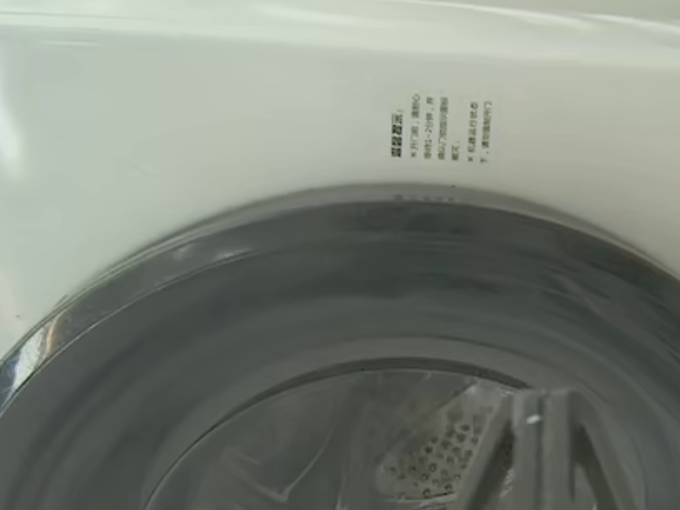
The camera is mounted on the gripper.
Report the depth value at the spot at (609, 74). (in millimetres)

Along the camera's viewing axis, the spot at (609, 74) is 399 millimetres out.

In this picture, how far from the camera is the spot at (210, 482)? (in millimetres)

The spot at (210, 482) has a depth from the camera of 487 millimetres.

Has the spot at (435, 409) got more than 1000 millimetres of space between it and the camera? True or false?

False

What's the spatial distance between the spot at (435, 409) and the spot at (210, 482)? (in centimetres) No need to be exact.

The segment joining the spot at (435, 409) and the spot at (210, 482) has a length of 13 centimetres.

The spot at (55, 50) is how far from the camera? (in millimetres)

In camera coordinates, the spot at (55, 50) has a depth of 412 millimetres.

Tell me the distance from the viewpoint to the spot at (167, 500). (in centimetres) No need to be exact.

The estimated depth of the spot at (167, 500) from the camera is 48 centimetres.

